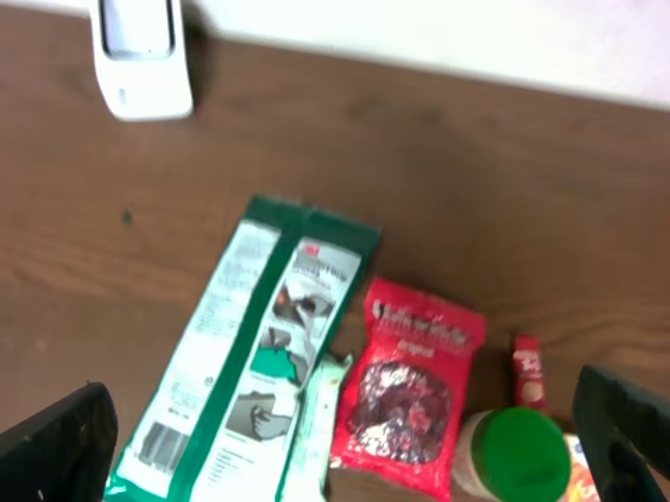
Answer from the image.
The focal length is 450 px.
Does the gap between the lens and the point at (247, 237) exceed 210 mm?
yep
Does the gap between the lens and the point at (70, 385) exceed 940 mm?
nope
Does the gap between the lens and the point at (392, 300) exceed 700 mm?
nope
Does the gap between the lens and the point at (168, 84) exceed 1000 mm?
nope
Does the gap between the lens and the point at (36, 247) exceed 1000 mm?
nope
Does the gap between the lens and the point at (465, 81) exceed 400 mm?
yep
